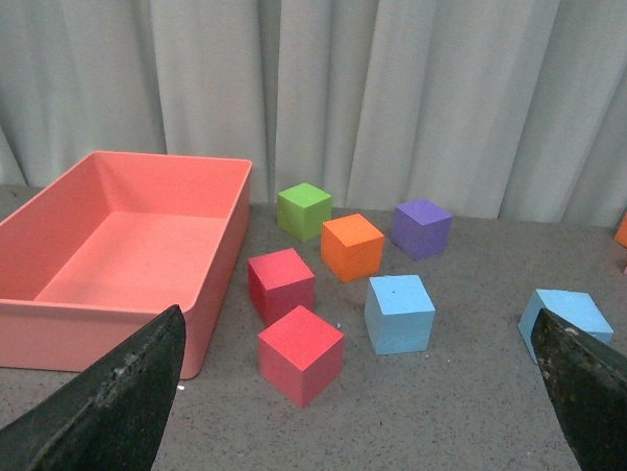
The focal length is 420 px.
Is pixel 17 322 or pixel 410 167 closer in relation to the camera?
pixel 17 322

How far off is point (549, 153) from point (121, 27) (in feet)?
2.211

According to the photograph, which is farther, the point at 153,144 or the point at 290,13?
the point at 153,144

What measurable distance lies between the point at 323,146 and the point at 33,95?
0.471 meters

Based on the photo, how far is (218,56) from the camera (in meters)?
0.603

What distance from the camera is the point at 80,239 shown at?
58.6 centimetres

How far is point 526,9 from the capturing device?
54.1cm

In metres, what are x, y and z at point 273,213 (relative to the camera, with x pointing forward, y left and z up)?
(0.700, 0.067, 0.037)

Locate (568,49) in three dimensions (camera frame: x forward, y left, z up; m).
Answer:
(0.587, -0.361, 0.264)

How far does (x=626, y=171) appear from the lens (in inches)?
26.30

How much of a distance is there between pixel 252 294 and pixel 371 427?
0.672ft

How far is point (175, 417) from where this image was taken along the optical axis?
0.374m

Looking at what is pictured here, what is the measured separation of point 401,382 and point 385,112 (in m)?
0.389

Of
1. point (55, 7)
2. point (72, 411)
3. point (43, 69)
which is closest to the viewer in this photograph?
point (72, 411)

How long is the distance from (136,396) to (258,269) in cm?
39.7

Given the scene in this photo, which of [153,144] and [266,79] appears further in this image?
[153,144]

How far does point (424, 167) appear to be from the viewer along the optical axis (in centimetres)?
68.5

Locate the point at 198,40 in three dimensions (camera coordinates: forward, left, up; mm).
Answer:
(592, 163, 276)

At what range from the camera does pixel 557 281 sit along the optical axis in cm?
57.7

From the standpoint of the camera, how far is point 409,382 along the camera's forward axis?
1.370 ft

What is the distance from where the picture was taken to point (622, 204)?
2.273 feet

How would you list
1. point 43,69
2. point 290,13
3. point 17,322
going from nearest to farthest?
point 17,322 → point 290,13 → point 43,69

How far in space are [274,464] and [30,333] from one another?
246mm
